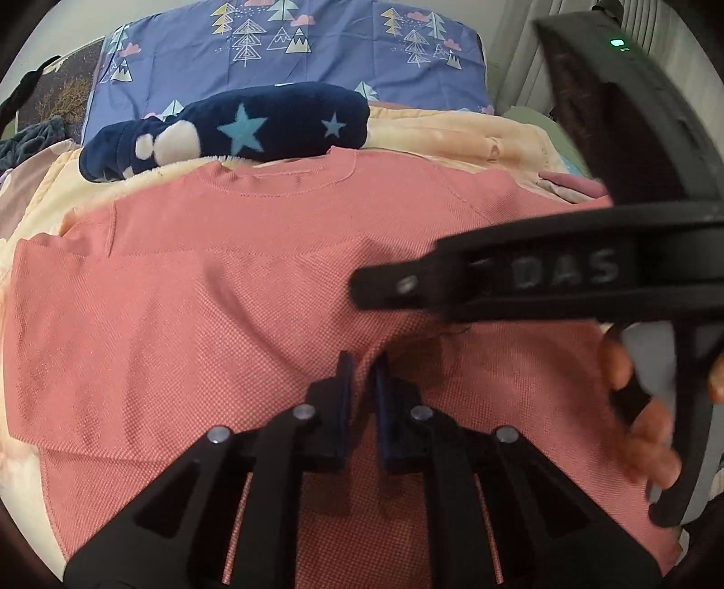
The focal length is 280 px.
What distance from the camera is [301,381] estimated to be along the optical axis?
11.2 cm

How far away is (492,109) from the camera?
88.3 centimetres

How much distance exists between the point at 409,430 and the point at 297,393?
0.051 meters

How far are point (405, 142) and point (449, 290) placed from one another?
0.400 meters

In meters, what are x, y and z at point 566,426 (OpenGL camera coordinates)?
(0.123, -0.083, -0.117)

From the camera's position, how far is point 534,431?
0.378 ft

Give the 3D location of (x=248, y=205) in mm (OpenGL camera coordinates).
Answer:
(-84, 61, -188)

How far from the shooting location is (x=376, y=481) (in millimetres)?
91

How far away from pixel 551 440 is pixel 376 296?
0.429ft

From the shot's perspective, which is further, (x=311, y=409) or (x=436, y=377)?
(x=436, y=377)

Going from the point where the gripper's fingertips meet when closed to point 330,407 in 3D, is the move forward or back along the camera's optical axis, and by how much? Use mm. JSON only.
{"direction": "back", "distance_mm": 44}

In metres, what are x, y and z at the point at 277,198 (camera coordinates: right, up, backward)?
(-0.064, 0.068, -0.198)

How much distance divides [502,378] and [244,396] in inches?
5.18

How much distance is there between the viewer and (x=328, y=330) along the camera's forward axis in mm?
131

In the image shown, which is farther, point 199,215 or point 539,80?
point 539,80

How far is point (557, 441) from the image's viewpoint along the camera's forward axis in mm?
111

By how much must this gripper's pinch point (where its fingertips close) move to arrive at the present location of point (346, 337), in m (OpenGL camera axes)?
(-0.007, 0.012, 0.002)

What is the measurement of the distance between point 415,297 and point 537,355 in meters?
0.112

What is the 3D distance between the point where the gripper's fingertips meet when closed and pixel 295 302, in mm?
45

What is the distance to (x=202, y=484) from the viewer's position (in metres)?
0.049

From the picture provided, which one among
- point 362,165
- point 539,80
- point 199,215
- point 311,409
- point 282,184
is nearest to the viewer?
point 311,409

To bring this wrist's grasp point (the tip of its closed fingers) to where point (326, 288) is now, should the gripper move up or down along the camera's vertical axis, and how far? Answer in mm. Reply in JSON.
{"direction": "up", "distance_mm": 34}

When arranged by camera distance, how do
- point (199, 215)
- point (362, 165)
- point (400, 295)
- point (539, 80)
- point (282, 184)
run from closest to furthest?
point (400, 295) → point (199, 215) → point (282, 184) → point (362, 165) → point (539, 80)

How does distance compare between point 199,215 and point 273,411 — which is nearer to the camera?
point 273,411

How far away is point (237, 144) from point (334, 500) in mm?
303

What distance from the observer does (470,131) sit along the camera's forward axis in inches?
19.08

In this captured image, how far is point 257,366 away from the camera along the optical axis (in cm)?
11.1
